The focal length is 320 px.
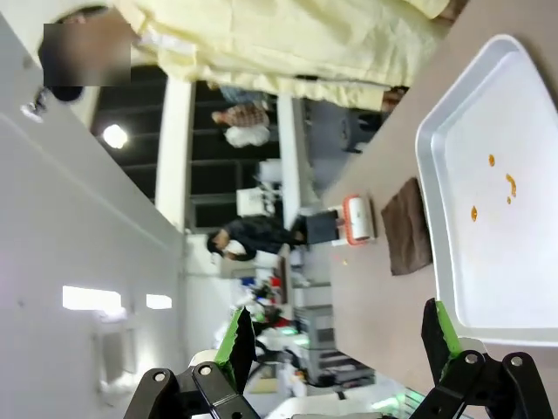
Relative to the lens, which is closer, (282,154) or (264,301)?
(282,154)

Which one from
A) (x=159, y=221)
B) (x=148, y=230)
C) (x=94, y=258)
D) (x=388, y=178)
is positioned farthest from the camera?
(x=159, y=221)

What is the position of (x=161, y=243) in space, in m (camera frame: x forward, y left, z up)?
(4.938, 1.829, -0.400)

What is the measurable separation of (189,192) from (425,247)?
6613 mm

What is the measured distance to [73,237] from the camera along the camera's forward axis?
232.9cm

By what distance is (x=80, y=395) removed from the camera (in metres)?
1.996

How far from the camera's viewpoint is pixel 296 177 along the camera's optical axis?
2.018 meters

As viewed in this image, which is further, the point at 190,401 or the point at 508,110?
the point at 508,110

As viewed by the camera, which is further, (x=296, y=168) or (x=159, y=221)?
(x=159, y=221)

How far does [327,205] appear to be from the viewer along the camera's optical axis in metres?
1.249

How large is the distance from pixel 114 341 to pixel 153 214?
7.457 feet

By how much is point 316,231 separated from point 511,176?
1.796ft

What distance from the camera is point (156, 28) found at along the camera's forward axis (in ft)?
1.776

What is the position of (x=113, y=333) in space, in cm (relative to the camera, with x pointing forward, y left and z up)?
(288.4, 167.3, -118.2)

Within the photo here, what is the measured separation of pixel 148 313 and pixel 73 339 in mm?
1937

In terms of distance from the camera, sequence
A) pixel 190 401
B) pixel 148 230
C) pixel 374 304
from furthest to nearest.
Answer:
pixel 148 230
pixel 374 304
pixel 190 401

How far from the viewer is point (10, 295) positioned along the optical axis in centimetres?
141.2

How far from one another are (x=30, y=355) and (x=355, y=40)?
2.355 meters

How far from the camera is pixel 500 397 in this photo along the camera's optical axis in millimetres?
66

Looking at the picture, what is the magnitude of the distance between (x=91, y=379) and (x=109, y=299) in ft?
2.904

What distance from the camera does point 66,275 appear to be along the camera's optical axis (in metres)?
2.163

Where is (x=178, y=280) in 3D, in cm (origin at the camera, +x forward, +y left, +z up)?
(574.1, 181.2, -115.4)

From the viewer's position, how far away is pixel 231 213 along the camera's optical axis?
676.5cm
